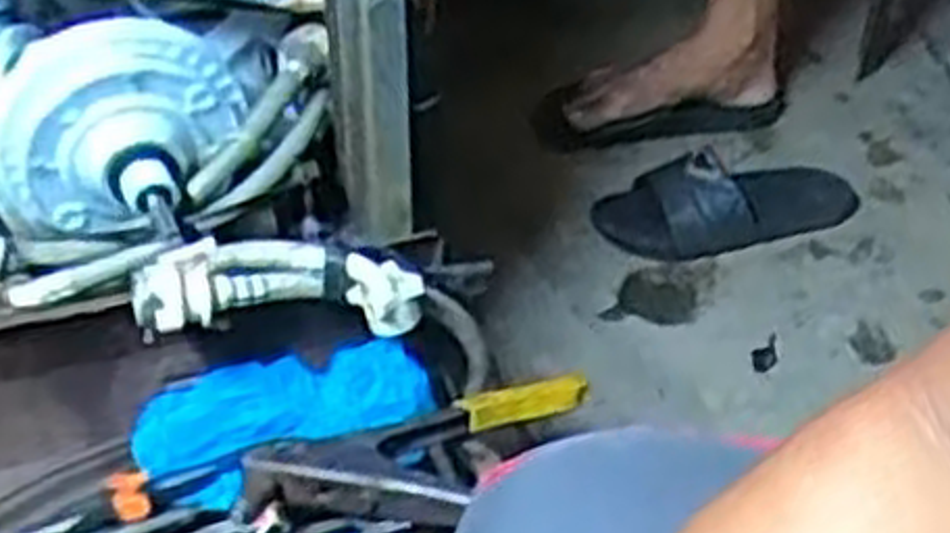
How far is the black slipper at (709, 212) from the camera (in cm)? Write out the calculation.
Edge pixels: (599, 234), (841, 178)
Real size parallel to the image plane ≈ 23.5 cm
Apparent size = √((841 - 599)² + (234 - 178)²) = 248 px
Focal length ≈ 1470 px
Distance = focal length · real size / apparent size = 1470 · 23.5 / 248 = 139.3 cm
